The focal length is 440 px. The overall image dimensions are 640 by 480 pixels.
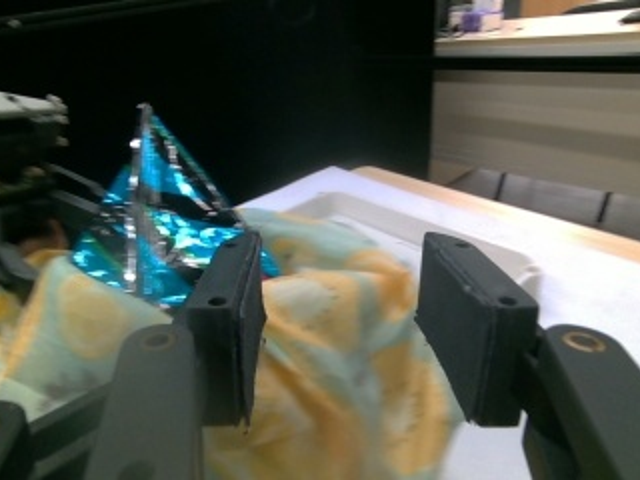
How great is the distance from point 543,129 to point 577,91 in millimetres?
163

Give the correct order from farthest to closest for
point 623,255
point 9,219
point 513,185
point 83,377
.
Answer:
point 513,185 → point 623,255 → point 9,219 → point 83,377

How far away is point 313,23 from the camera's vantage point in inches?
60.88

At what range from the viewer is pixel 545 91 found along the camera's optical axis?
1.49 m

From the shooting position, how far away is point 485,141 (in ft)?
5.70

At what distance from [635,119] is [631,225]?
0.44m

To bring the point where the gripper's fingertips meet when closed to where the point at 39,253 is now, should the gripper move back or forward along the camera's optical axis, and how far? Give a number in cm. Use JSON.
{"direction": "forward", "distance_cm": 19.2}

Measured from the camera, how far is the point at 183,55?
1.31m

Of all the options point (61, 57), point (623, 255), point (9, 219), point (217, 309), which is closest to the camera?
point (217, 309)

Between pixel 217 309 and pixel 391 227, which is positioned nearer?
pixel 217 309

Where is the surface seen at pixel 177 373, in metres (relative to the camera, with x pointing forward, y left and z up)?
(0.060, 0.020, -0.019)

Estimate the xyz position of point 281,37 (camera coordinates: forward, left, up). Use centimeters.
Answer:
(148.6, 13.5, 69.9)

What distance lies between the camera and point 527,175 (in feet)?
5.42

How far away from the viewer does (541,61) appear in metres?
1.12

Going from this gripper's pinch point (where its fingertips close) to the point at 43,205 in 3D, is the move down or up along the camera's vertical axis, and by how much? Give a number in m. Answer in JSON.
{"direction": "up", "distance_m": 0.031}

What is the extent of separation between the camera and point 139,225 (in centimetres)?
18.9

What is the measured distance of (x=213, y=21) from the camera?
4.377 ft

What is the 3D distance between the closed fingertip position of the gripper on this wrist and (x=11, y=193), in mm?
275

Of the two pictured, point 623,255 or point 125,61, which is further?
point 125,61

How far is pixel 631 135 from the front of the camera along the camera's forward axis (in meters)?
1.35

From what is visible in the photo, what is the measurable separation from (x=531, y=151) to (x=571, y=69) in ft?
1.85

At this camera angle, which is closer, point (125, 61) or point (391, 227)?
point (391, 227)

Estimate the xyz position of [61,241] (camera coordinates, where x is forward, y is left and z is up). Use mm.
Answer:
(323, 198, -1)

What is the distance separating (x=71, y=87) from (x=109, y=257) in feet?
3.96

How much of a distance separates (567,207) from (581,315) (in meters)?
1.61

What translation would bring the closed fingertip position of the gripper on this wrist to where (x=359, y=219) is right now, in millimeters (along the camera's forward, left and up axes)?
(496, -49, 36)

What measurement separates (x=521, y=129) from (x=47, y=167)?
1.64 metres
